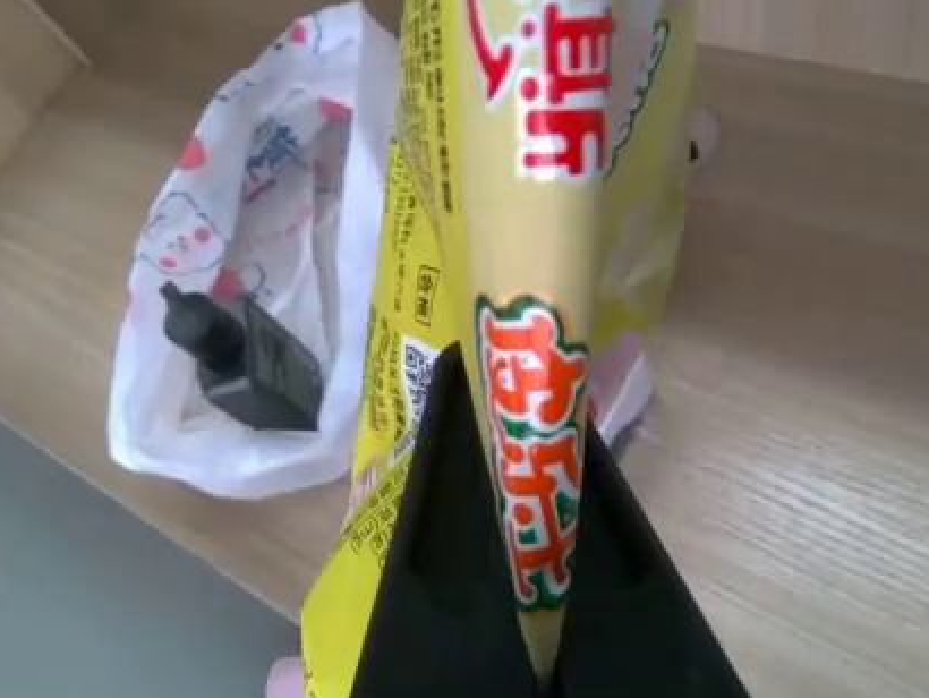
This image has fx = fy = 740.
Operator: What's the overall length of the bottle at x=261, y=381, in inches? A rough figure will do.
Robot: approximately 5 in
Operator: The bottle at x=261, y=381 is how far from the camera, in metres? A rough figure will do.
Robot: approximately 0.44 m
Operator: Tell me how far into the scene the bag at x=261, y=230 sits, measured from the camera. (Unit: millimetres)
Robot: approximately 576 mm
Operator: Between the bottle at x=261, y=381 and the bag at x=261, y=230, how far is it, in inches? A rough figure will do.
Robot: approximately 7 in
